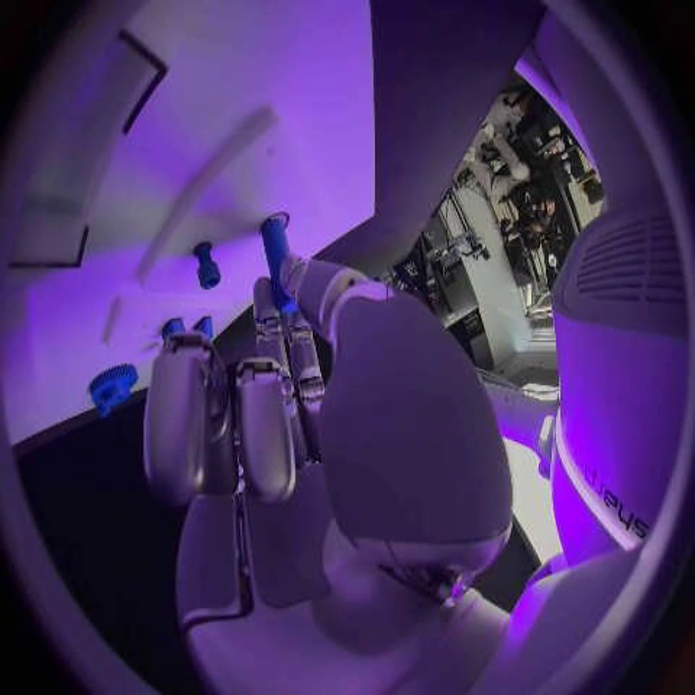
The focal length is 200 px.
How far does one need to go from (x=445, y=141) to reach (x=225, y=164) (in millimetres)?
184

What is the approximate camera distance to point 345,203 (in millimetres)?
157

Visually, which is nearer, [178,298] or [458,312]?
[178,298]

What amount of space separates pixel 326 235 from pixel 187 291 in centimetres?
13.8

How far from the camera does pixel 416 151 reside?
0.433 feet

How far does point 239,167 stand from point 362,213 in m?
0.149

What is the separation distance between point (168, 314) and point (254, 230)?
9.3 cm

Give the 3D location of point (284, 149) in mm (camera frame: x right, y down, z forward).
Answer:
(-30, -79, 77)

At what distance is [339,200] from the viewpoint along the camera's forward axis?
5.83 inches

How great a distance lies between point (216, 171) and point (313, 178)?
0.064 meters

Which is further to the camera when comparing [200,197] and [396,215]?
[396,215]

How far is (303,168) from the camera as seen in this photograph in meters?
0.096

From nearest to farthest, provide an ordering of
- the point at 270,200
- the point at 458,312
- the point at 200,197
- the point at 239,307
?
the point at 200,197 < the point at 270,200 < the point at 239,307 < the point at 458,312

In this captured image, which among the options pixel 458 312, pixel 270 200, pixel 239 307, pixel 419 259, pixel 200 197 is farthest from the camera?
pixel 458 312

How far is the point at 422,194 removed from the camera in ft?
0.724

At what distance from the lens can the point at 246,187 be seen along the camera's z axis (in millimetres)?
81

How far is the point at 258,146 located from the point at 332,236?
0.470 ft

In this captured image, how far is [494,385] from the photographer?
1.273 feet

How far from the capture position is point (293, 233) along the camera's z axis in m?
0.151

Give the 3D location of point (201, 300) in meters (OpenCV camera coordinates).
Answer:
(-0.124, -0.032, 0.143)

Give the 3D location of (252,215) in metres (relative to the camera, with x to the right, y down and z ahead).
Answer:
(-0.055, -0.063, 0.101)

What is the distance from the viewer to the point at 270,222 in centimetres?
11.2

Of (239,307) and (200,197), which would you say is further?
(239,307)
